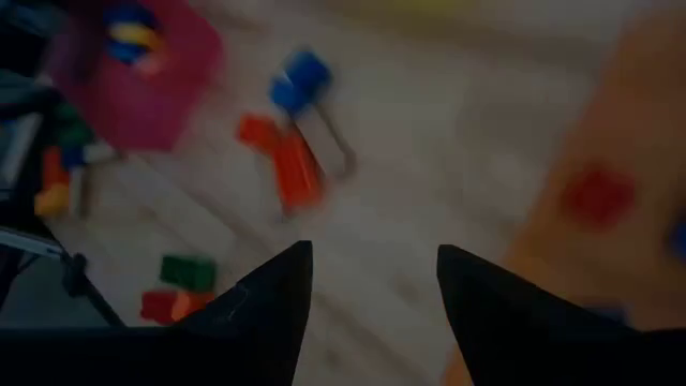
how wide would u say the green brick seen at (189, 271) is
Reply in plain English. About 3.6 cm, judging by the image.
